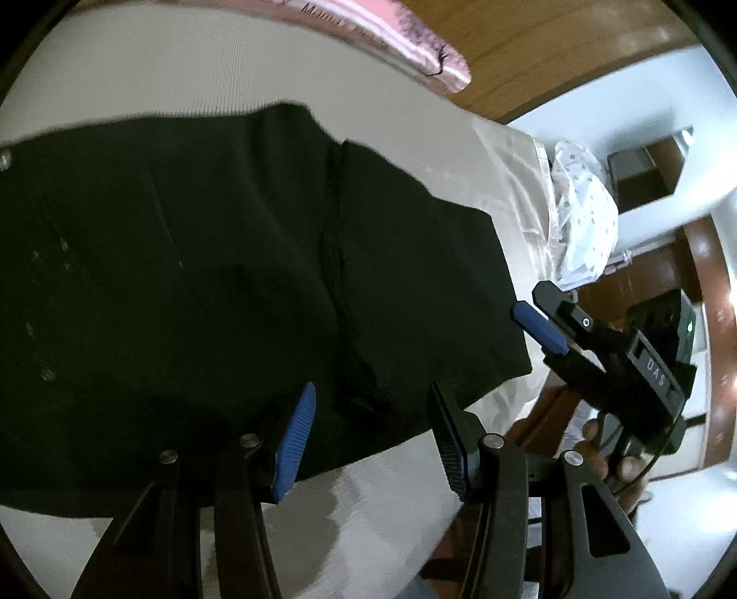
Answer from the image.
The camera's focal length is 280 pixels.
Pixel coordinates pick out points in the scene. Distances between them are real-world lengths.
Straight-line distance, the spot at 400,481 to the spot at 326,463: 2.5 inches.
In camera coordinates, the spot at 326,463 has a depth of 5.3 inches.
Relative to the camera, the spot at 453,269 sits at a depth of 9.5 inches.
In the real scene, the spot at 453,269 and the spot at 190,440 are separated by 9.1 inches, point to point.
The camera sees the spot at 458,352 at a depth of 8.6 inches.
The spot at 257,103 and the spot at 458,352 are 10.4 inches apart.
